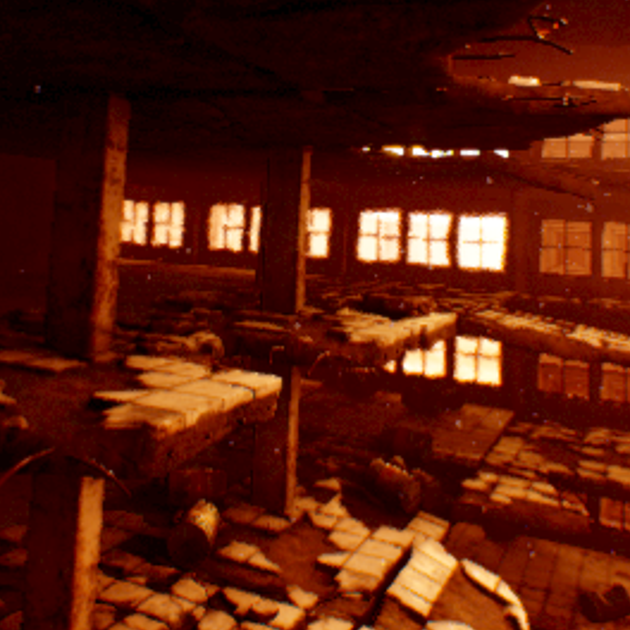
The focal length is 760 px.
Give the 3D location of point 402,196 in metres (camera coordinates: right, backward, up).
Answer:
(2.45, -21.65, 3.48)

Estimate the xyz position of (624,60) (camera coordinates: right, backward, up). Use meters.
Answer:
(7.23, -17.53, 6.02)

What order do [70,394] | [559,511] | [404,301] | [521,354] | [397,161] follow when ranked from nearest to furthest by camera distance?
1. [70,394]
2. [404,301]
3. [559,511]
4. [397,161]
5. [521,354]

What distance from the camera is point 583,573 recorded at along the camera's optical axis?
19.1m

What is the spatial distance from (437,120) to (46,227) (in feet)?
39.2

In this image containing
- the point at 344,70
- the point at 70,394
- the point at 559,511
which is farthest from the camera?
the point at 559,511

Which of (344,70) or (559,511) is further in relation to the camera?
(559,511)

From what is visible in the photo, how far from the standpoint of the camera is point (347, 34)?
15.0 feet

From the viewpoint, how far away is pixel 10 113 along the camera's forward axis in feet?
29.8

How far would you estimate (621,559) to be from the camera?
20131mm

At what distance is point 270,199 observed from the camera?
12261 millimetres

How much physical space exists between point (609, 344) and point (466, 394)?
8.07 m

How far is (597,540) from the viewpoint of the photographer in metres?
20.7

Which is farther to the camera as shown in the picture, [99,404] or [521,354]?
[521,354]

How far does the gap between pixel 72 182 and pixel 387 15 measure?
174 inches

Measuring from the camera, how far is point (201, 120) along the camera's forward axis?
29.4 ft

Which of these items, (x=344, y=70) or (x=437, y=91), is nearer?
(x=344, y=70)

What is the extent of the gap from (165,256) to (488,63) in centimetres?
1204

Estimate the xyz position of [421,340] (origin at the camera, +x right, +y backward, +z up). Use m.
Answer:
(1.55, -11.78, -0.25)

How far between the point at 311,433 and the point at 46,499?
9.90 meters

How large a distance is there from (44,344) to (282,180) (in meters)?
5.41

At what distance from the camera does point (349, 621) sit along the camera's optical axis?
379 inches

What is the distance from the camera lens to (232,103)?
298 inches
